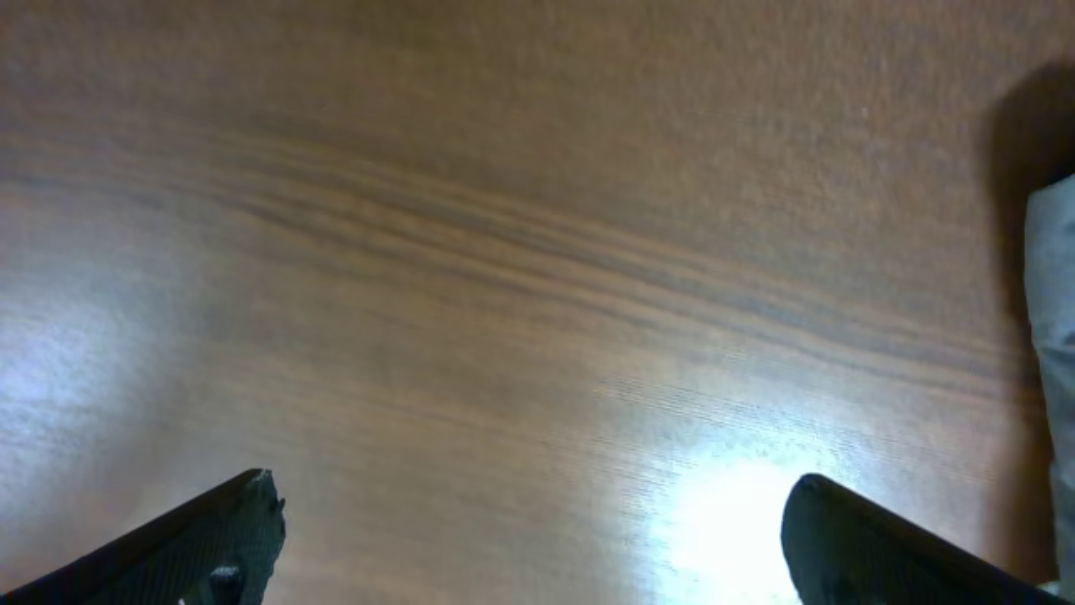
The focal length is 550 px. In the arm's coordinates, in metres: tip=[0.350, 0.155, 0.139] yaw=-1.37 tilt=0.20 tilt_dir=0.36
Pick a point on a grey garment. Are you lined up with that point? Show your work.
Grey garment: pixel (1050, 210)
Spot straight below the gripper: (545, 304)
Error right in the image ≈ 0.184 m
Error up in the image ≈ 0.045 m
Image right, in the arm's axes = (cos(yaw), sin(yaw)) = (cos(-1.37), sin(-1.37)) = (0.199, -0.980)
Image up, in the arm's axes = (-sin(yaw), cos(yaw)) = (0.980, 0.199)
Move = error right · image right + error up · image up = 0.184 · (0.199, -0.980) + 0.045 · (0.980, 0.199) = (0.081, -0.171) m
New position = tip + move = (0.350, 0.155) + (0.081, -0.171) = (0.431, -0.016) m
Distance to move = √(0.081² + (-0.171)²) = 0.189 m
Lined up (within 0.02 m)? 0.189 ≥ 0.02, so no
